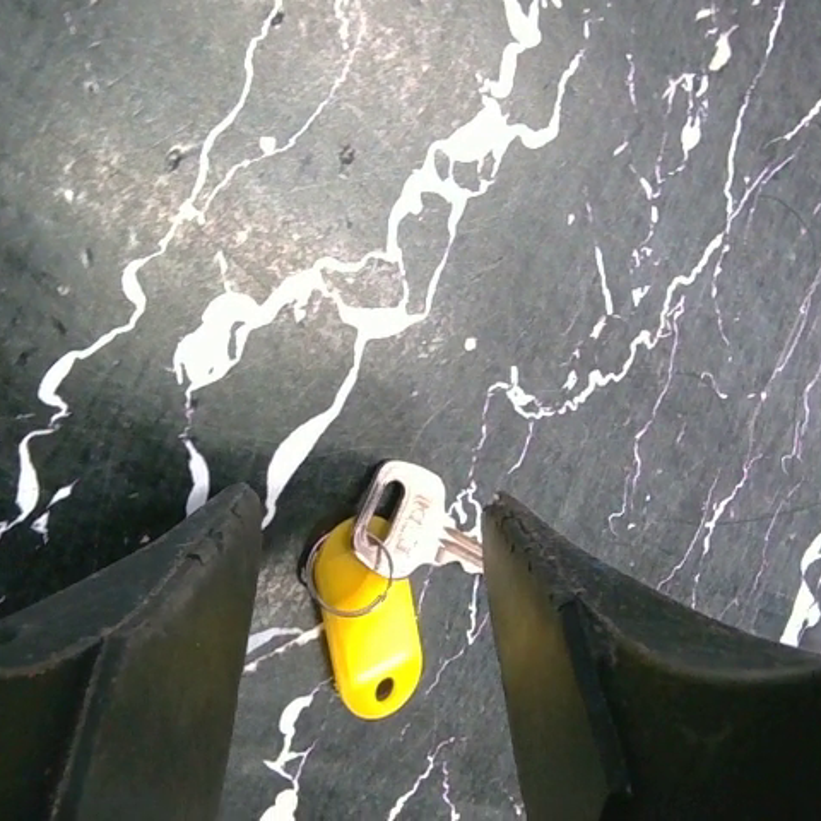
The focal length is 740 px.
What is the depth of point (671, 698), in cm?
5.5
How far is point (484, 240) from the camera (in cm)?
16.4
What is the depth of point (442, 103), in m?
0.154
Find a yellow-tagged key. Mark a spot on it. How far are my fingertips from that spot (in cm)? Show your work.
Where the fingertips would meet: at (366, 505), depth ≈ 14.9 cm
Yellow-tagged key: at (373, 640), depth ≈ 16.4 cm
Forward = object depth - fingertip depth = 16.4 - 14.9 = 1.5 cm
Right of the fingertips ≈ 0.1 cm
Down from the fingertips ≈ 3.2 cm
Distance = sqrt(forward^2 + right^2 + down^2) = sqrt(1.5^2 + 0.1^2 + 3.2^2) = 3.5 cm
